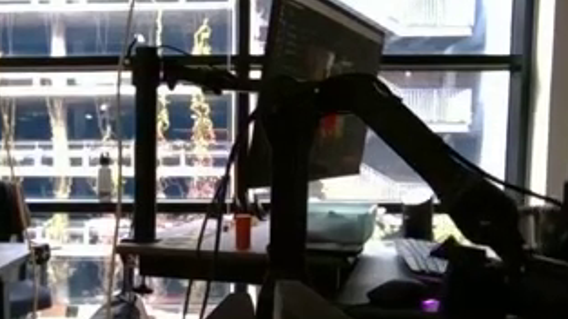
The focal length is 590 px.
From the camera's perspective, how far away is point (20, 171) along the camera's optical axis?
3.175 metres

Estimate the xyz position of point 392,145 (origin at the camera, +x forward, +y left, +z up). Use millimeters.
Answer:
(670, -114, 13)

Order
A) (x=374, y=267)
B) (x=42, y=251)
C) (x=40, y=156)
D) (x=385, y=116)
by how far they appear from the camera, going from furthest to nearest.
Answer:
1. (x=40, y=156)
2. (x=42, y=251)
3. (x=374, y=267)
4. (x=385, y=116)

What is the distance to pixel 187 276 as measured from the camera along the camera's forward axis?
3.588ft

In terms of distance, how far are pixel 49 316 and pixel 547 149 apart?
2.818 m

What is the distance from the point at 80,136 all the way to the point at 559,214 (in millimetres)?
2898

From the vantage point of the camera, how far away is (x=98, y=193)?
323.7 cm

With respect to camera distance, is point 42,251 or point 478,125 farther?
point 478,125

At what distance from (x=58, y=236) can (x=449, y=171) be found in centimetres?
296.9

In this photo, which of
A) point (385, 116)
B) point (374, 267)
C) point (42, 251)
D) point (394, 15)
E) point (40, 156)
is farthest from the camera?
point (394, 15)

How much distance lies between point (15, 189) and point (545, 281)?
9.500ft

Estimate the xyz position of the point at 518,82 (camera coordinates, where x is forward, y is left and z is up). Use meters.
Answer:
(3.567, -1.278, 0.418)

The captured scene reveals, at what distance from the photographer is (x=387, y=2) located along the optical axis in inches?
137.70

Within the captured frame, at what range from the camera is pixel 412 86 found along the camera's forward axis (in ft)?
11.616

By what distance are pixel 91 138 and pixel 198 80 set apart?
2.220 meters

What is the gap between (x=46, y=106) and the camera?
319.4cm

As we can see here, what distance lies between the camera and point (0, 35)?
3147mm

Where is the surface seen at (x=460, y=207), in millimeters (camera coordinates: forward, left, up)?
(629, -175, -50)

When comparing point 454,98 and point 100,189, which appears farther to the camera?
point 454,98

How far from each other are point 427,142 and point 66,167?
2.905 m

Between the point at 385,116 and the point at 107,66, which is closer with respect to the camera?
the point at 385,116

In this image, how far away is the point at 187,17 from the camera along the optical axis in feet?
11.020

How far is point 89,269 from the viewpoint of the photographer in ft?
10.564
